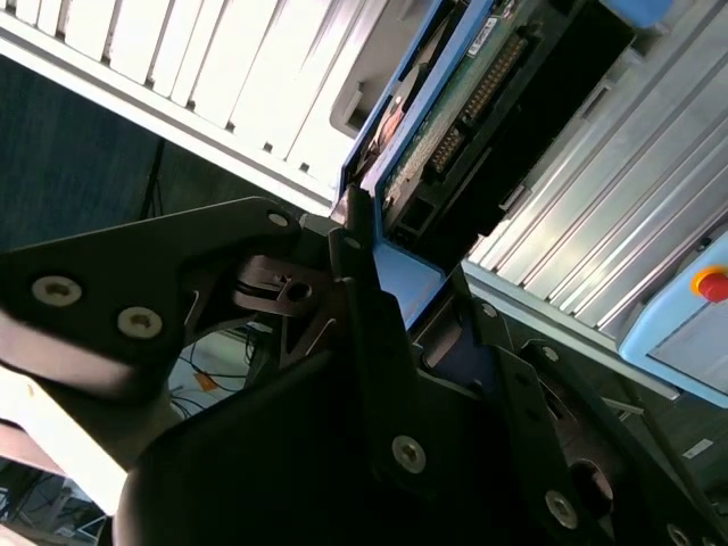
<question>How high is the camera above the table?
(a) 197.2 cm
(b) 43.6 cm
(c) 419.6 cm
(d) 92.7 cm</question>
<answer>b</answer>
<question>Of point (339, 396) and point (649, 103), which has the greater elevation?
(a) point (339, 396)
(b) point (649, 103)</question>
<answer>a</answer>
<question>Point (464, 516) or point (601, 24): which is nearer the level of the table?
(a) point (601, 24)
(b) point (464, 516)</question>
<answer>a</answer>
